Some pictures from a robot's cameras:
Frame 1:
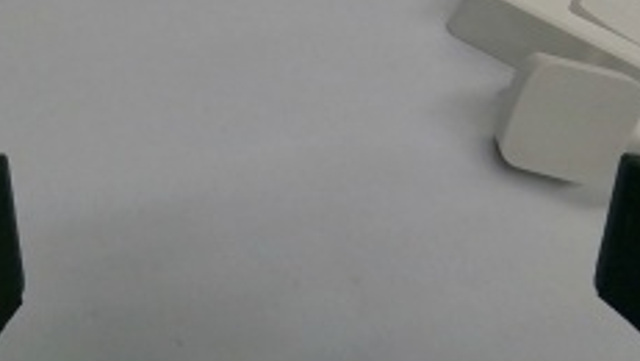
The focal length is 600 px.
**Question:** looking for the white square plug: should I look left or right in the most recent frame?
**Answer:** Right

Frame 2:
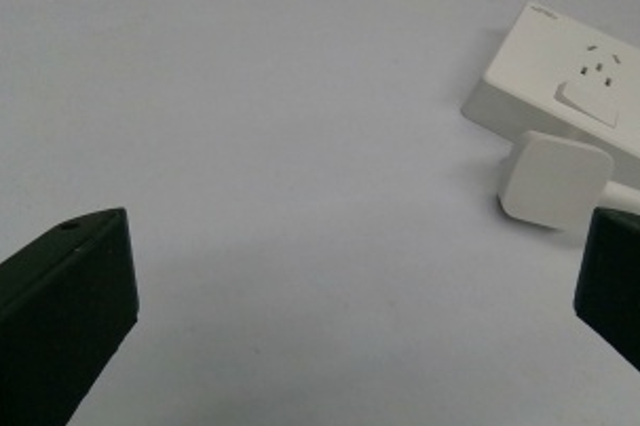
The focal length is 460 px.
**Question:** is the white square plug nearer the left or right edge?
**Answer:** Right

